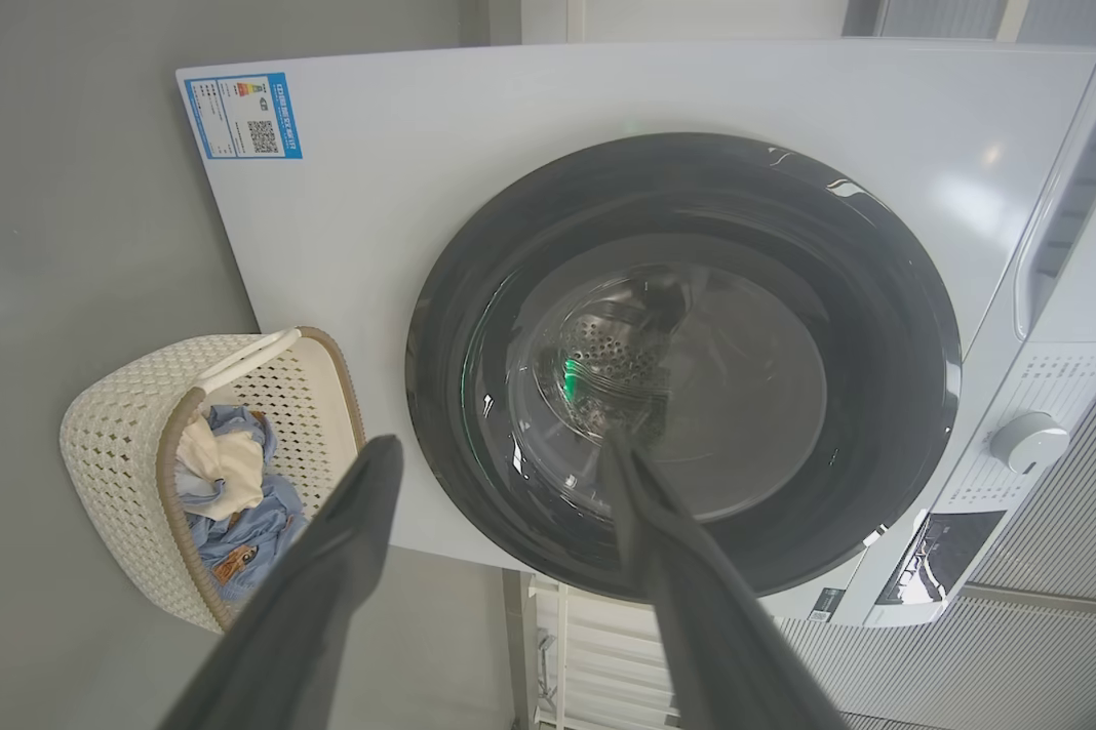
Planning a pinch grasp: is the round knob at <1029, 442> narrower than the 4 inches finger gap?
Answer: yes
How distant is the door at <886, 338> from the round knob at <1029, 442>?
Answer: 6.6 inches
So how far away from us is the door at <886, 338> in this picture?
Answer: 14.4 inches
